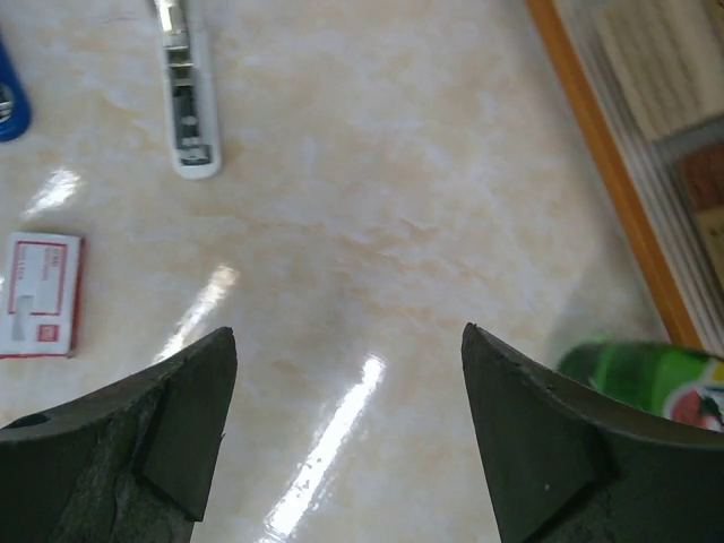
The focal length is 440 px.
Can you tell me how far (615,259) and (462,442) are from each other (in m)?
0.178

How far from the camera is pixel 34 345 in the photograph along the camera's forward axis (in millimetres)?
253

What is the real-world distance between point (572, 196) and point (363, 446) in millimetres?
236

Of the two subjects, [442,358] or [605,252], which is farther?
[605,252]

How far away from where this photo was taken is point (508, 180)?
32.3cm

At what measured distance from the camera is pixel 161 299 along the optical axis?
0.921ft

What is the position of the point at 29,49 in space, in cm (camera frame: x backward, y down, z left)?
(-28.1, -14.5, 21.2)

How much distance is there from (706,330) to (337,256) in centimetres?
26.6

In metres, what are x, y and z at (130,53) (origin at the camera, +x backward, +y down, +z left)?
(-0.290, -0.147, 0.153)

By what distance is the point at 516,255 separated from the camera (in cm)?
31.9

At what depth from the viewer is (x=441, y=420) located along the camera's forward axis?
0.989ft

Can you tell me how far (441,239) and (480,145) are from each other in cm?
7.6

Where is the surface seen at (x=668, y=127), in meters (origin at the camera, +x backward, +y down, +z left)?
(-0.293, -0.099, -0.205)

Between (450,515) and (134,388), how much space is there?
0.271 m

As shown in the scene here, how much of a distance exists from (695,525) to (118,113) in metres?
0.335

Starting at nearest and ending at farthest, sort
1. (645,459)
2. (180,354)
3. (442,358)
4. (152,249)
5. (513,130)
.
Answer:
1. (645,459)
2. (180,354)
3. (152,249)
4. (442,358)
5. (513,130)

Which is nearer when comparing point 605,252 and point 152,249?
point 152,249

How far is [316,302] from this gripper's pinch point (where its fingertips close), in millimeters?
149

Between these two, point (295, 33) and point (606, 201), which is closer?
point (295, 33)

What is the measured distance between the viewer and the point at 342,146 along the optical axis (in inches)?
12.06

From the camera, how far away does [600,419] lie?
0.076 meters

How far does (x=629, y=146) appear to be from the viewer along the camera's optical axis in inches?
12.21

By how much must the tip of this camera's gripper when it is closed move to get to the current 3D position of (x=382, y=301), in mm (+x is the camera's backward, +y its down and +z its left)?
(-153, -2, -18)

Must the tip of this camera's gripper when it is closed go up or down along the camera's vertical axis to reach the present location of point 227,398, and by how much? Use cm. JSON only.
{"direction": "down", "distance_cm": 1.8}

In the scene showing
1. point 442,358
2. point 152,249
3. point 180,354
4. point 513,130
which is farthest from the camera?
point 513,130

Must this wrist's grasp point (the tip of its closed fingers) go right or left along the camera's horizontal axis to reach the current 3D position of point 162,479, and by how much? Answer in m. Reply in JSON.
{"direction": "left", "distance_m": 0.037}

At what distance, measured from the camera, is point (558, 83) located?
0.336 meters
